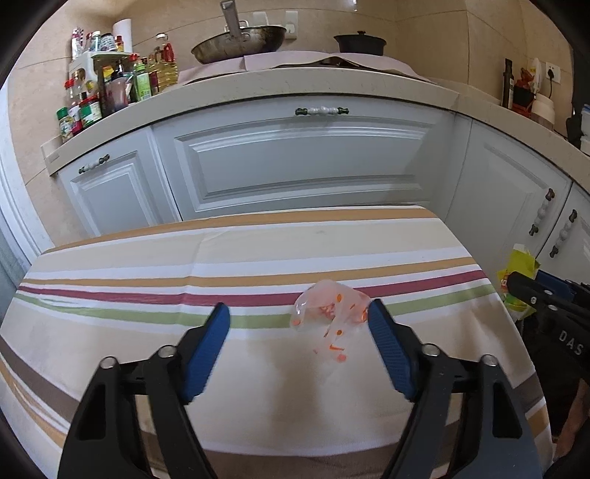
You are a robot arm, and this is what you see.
Tell me: the spot at (x=394, y=221) or the orange-dotted plastic bag at (x=328, y=313), which is nearer the camera? Answer: the orange-dotted plastic bag at (x=328, y=313)
Estimate the distance that separates the orange-dotted plastic bag at (x=328, y=313) and the desk at (x=147, y=265). (in centimetres) Answer: 19.6 centimeters
Say the depth of the desk at (x=147, y=265). (in centimetres) Answer: 20.8 centimeters
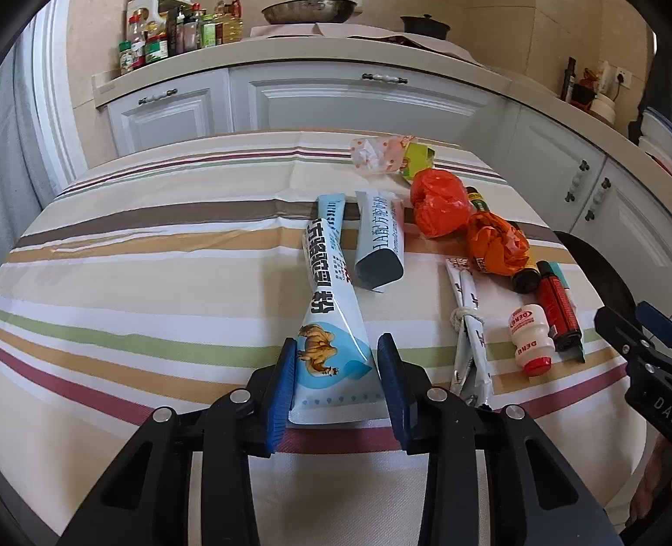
Tell me: the white powder sachet at (x=329, y=317) or the spot at (x=355, y=279), which is nearer the camera? Answer: the white powder sachet at (x=329, y=317)
Estimate the distance that separates the spot at (x=375, y=262) and the spot at (x=350, y=503). (in centimetres) Answer: 12.1 centimeters
Say the depth of the spot at (x=375, y=262). (in centimetres) Answer: 14.5 centimeters
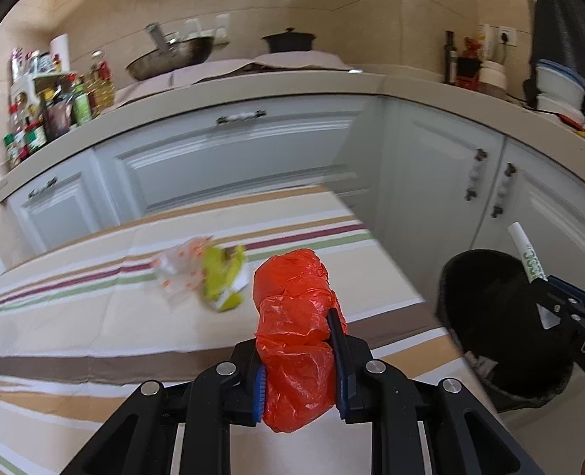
Tell me: the black bin at (x=499, y=306) or the spot at (x=286, y=175), which is nearer the camera? Answer: the black bin at (x=499, y=306)
Estimate the distance that separates the crumpled orange plastic bag at (x=296, y=310) and the spot at (x=166, y=217). (in centimetres) Answer: 30.9 centimeters
Say the depth of the spot at (x=481, y=288). (in centimetres) Answer: 36.2 centimeters
